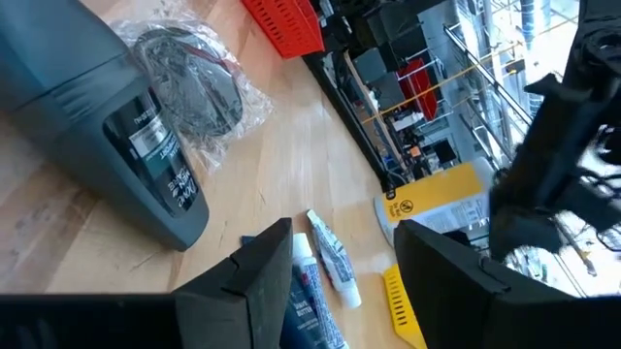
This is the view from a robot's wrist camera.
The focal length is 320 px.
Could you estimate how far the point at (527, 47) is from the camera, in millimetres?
3243 millimetres.
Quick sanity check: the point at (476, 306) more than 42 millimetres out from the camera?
Yes.
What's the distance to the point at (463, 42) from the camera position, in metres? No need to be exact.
3.39 metres.
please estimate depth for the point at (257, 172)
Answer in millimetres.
254 millimetres.
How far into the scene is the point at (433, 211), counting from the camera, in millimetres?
533 millimetres.
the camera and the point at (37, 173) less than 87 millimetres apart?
No.
